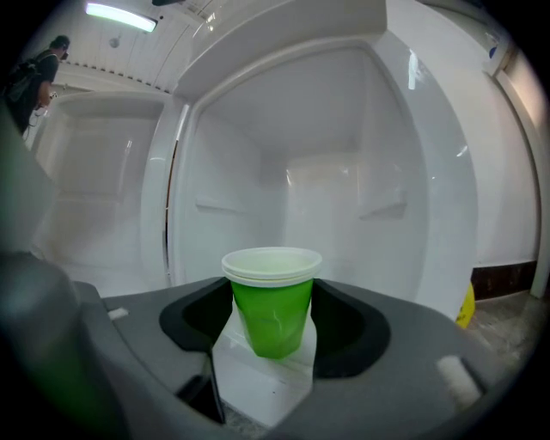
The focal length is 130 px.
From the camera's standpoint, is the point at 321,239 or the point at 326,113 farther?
the point at 321,239

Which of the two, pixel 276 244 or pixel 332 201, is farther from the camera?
pixel 276 244

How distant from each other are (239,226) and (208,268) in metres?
0.089

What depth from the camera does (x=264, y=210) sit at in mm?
268

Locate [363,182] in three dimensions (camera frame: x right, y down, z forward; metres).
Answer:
(0.145, -0.053, 0.178)

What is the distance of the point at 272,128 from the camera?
0.197 metres

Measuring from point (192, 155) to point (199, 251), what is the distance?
135mm

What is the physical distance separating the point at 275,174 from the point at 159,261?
0.248m

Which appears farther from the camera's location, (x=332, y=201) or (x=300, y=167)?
(x=300, y=167)

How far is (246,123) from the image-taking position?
186 mm

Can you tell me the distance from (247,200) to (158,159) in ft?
0.534

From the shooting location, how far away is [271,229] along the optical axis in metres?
0.259

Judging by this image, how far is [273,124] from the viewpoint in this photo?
187 millimetres

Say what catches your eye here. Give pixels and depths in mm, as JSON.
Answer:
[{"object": "cup", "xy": [272, 303], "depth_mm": 69}]

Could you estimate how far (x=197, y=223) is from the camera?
0.552ft

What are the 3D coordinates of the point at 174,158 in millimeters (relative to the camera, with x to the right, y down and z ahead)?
(-133, -80, 148)

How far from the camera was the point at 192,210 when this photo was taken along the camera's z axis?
0.162 metres

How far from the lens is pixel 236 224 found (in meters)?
0.227
